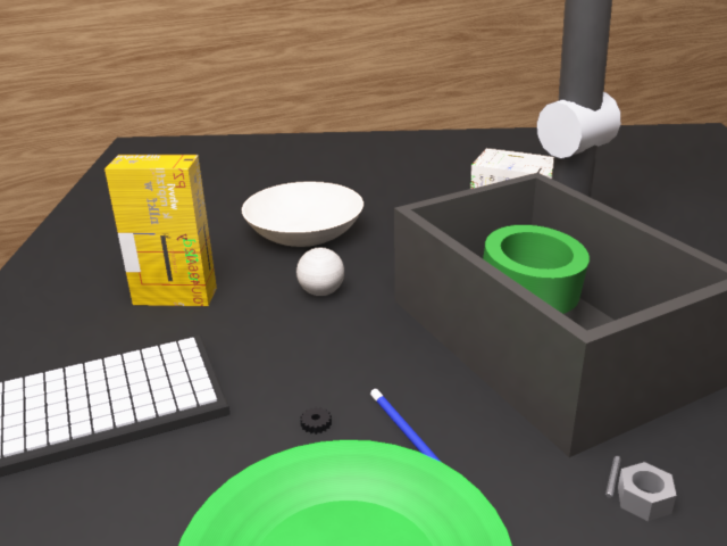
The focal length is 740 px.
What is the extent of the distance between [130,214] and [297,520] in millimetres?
408

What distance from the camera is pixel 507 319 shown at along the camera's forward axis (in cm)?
67.8

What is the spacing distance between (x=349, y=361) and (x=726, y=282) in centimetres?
36.5

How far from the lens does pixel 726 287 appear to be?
657mm

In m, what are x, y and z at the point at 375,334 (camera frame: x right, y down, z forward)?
(0.013, 0.068, 0.818)

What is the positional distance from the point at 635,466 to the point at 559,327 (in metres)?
0.128

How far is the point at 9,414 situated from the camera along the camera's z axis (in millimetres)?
690

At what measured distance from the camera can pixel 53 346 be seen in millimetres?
814

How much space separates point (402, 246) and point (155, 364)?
0.292 metres

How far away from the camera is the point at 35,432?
66.6 cm

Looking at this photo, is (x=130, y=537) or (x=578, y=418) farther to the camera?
(x=578, y=418)

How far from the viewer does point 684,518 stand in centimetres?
58.7

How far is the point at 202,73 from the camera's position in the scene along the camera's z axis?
2747 mm

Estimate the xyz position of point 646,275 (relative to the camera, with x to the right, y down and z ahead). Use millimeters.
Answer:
(291, 3, 768)

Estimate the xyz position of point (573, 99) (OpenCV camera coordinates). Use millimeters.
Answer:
(246, -203, 875)

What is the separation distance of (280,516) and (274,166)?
0.780m

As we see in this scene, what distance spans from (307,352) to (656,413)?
0.348m

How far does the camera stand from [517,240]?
0.822 metres

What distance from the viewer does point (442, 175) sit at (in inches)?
47.79
